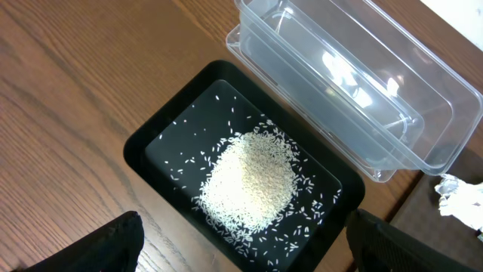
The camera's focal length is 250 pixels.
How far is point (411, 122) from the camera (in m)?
0.384
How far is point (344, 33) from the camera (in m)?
0.373
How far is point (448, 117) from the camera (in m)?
0.321
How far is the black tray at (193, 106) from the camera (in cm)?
32.6
